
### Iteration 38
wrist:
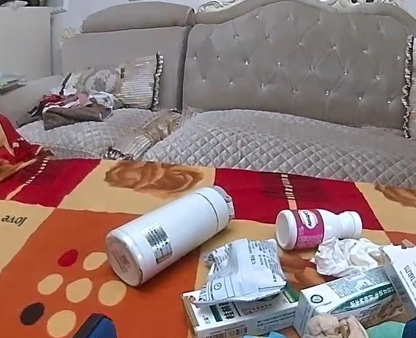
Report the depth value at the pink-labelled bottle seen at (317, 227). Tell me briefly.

391 mm, roughly.

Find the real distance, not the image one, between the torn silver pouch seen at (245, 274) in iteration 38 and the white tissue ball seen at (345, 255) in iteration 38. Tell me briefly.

About 151 mm, straight-line.

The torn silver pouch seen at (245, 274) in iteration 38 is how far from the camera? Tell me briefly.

Roughly 281 mm.


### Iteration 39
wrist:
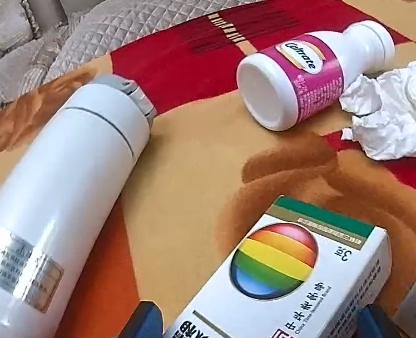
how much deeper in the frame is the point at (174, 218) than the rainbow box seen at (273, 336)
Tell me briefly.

Looks like 89 mm.

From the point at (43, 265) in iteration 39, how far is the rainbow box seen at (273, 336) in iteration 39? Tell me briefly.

approx 106 mm

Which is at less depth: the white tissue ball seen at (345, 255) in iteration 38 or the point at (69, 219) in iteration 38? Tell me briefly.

Pretty sure it's the white tissue ball seen at (345, 255) in iteration 38.

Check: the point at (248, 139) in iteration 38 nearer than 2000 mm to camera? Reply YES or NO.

YES

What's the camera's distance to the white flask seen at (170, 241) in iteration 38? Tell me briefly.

Around 357 mm.

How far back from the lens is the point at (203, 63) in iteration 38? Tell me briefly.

Depth: 1720 mm.

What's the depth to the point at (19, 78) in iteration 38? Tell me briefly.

1658 mm, roughly.

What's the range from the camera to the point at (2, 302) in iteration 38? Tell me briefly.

Close to 316 mm.

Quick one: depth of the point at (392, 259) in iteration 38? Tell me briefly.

261 mm.

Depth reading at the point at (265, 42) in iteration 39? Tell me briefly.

It's roughly 299 mm from the lens.

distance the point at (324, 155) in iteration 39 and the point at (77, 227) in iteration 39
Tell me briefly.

Estimated: 136 mm.

